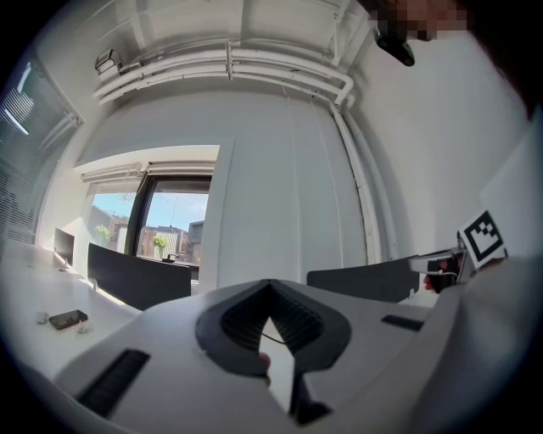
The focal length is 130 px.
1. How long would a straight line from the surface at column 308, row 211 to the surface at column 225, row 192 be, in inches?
~20.4 inches
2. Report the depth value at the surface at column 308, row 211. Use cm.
~78.6 centimeters
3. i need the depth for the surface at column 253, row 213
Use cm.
~72.3 centimeters
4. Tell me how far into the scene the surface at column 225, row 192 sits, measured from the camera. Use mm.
~717 millimeters
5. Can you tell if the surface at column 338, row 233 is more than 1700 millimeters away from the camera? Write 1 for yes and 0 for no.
0
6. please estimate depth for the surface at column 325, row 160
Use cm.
~94.0 centimeters
